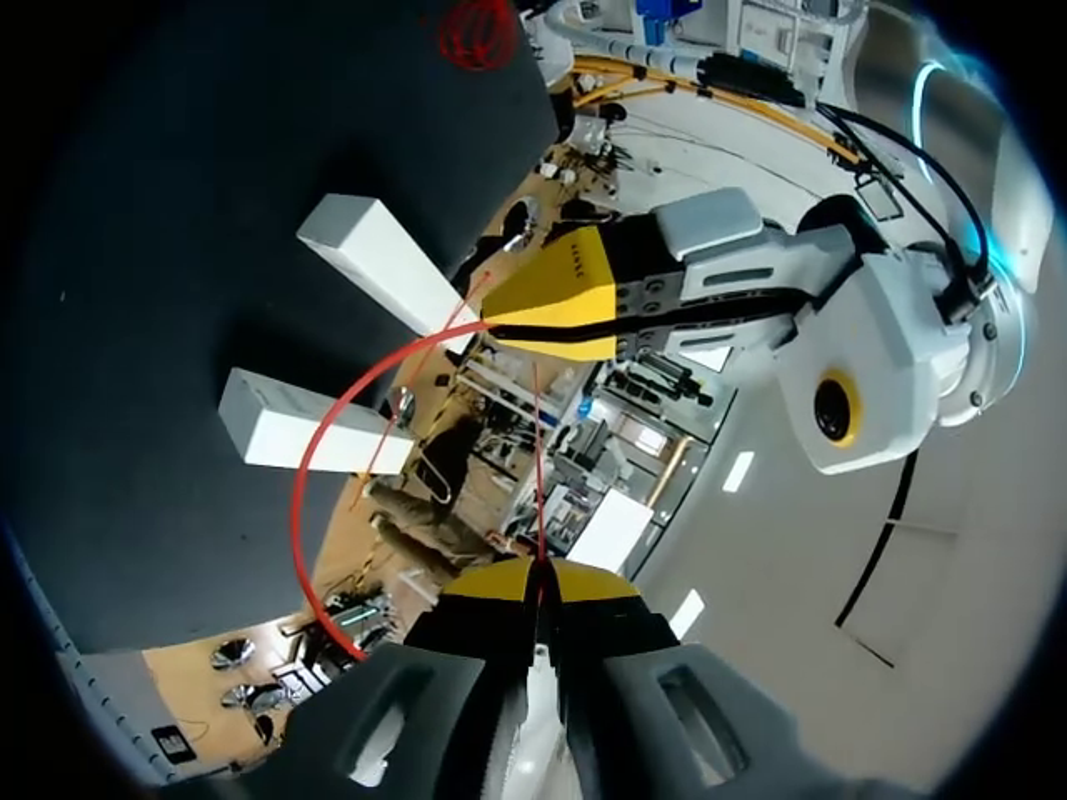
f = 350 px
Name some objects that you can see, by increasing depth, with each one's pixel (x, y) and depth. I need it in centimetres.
white rectangular block: [359, 237]; 26.3 cm
white rectangular block: [270, 422]; 26.6 cm
white rectangular block: [612, 530]; 216.6 cm

